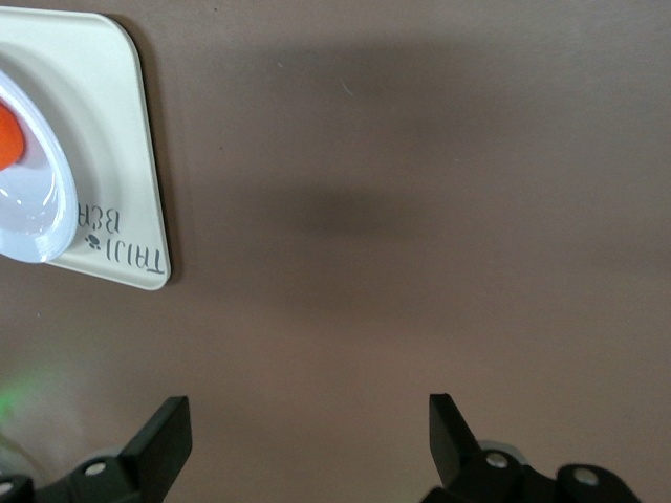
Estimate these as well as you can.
Input: Report the depth value at the surface at column 263, row 342. [centimeters]
Output: 44.7
Input: Estimate depth: the surface at column 223, row 365. [centimeters]
Output: 48.6
Input: Taking the surface at column 506, row 183 as the closer one, how much farther is the surface at column 374, row 356, in centimeters?
Output: 11.2
